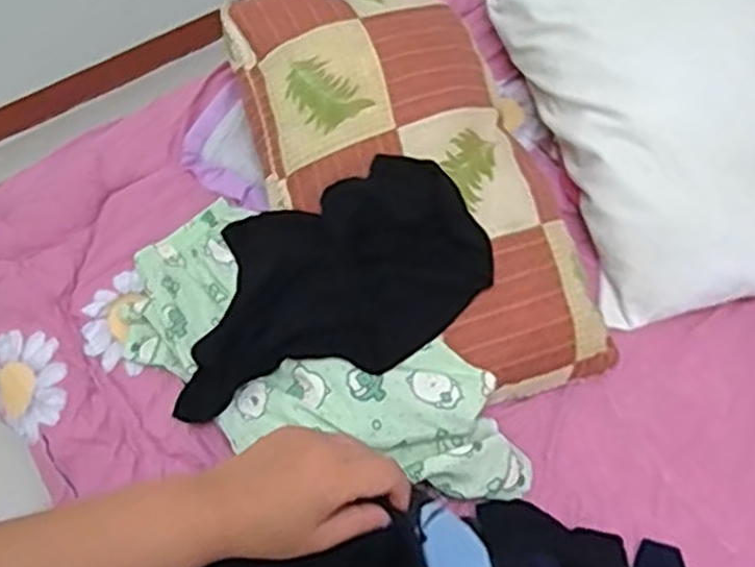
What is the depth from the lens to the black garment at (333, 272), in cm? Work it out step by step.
Opposite edges: (176, 398), (493, 252)
Actual size parallel to the image plane ~ 41.1 cm
Apparent size = sqrt((493 - 176)**2 + (398 - 252)**2) = 349 px
Focal length ~ 780 px
Distance from the camera = focal length * actual size / apparent size = 780 * 41.1 / 349 = 91.9 cm
